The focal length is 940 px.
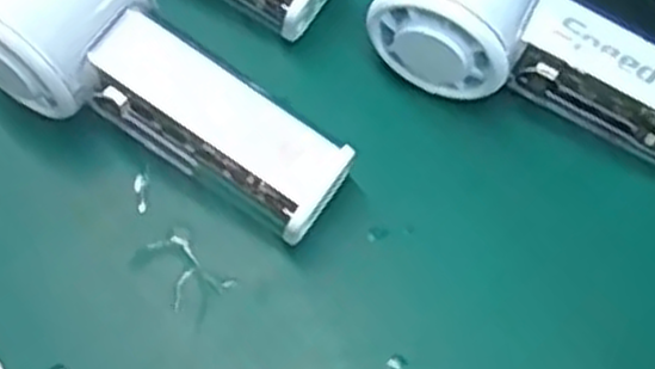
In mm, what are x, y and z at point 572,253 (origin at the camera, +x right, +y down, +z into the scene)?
(94, 27, 362)

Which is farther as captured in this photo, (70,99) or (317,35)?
(317,35)

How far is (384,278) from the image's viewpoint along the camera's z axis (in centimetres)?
35.3

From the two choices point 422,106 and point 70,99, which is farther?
point 422,106

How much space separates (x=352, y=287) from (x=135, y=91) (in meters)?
0.109

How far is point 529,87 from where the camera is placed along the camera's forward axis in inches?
14.27

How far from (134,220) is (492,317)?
0.141 meters

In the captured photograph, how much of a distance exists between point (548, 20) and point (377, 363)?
0.142 m

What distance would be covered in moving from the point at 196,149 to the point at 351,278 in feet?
0.247

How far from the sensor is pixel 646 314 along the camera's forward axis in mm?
354

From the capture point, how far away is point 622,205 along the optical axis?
0.369m

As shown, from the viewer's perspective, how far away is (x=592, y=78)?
352 millimetres

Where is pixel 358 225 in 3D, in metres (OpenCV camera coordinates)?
(0.012, 0.016, 0.360)

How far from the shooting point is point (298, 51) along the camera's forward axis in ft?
1.303

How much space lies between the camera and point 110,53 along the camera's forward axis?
34.3 cm

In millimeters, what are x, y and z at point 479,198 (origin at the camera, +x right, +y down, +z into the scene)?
(60, 6, 371)

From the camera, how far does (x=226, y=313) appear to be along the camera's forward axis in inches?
13.73

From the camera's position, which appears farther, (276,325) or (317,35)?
(317,35)

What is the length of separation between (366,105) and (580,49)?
8.9 cm

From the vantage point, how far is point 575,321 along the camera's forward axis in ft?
1.157

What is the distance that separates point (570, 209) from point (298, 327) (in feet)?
0.383
